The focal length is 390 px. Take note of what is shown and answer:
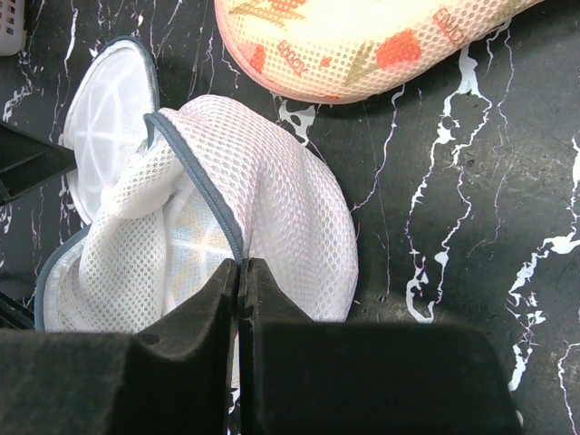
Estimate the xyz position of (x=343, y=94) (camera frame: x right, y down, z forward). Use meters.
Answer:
(0.028, -0.066, 0.213)

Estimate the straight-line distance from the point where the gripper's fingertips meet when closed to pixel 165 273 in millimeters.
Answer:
77

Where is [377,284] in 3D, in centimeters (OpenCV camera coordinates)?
(5.3, 4.1, 24.3)

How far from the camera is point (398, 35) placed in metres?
0.19

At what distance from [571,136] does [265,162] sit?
0.15 m

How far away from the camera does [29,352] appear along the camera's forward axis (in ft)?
0.10

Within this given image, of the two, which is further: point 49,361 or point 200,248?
point 200,248

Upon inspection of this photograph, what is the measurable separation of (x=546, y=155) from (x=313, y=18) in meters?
0.14

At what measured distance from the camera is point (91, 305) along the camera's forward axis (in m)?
0.19

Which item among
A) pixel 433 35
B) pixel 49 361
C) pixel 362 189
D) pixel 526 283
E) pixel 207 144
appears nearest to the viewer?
pixel 49 361

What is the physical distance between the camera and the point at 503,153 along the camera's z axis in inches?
8.43

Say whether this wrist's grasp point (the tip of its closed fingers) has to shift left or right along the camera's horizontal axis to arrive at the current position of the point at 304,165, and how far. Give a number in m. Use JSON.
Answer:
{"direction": "right", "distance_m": 0.026}

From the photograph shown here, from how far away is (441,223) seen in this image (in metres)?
0.23

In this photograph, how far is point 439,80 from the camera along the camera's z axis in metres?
0.23

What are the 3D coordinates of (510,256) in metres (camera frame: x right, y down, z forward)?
(0.115, 0.020, 0.213)

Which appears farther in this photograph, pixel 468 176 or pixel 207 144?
pixel 468 176

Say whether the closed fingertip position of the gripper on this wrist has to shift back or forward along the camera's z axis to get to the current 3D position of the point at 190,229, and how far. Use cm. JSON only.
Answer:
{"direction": "forward", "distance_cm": 5.9}

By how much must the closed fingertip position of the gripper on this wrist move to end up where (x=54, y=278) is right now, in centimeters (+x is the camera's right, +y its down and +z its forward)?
(-9.7, 1.1, 3.6)

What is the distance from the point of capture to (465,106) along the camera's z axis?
22.2cm

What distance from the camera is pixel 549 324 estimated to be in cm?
20.6

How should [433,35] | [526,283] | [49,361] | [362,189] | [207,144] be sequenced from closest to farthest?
[49,361] < [207,144] < [433,35] < [526,283] < [362,189]

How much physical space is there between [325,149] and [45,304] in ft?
0.60

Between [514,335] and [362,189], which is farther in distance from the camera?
[362,189]

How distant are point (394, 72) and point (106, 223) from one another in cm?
16.1

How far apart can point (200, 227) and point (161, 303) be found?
0.149ft

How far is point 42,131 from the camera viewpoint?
388mm

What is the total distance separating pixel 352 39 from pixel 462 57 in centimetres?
6.8
